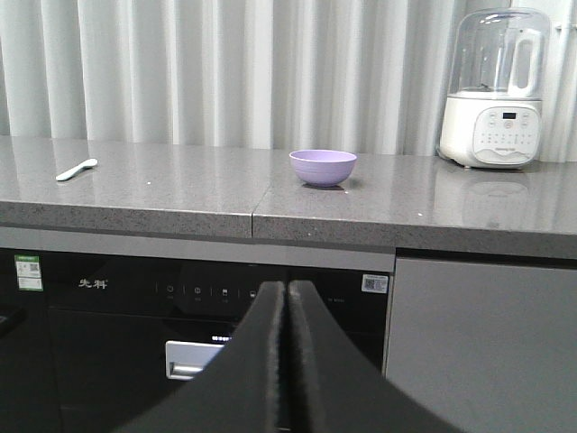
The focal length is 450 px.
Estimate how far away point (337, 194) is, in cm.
82.2
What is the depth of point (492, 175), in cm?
101.8
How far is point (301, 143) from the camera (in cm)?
130.2
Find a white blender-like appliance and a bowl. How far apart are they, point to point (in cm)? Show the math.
White blender-like appliance: at (491, 122), depth ~ 102.1 cm
Bowl: at (319, 167), depth ~ 82.7 cm
Gap across the image ~ 42.0 cm
Depth gap = 102.1 - 82.7 = 19.4 cm
Distance = sqrt(gap across the image**2 + depth gap**2) = sqrt(42.0**2 + 19.4**2) = 46.3 cm
